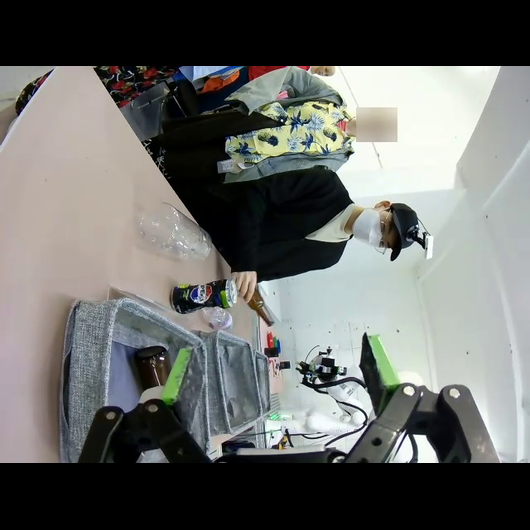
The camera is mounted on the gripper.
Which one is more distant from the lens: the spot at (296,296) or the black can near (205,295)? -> spot at (296,296)
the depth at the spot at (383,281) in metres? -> 3.80
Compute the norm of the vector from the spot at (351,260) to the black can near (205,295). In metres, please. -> 3.39
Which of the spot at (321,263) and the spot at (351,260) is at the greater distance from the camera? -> spot at (351,260)
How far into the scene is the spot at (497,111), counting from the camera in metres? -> 1.36
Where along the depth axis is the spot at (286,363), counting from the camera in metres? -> 3.04
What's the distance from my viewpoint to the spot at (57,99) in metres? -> 0.28
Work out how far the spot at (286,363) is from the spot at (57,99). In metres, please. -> 3.05
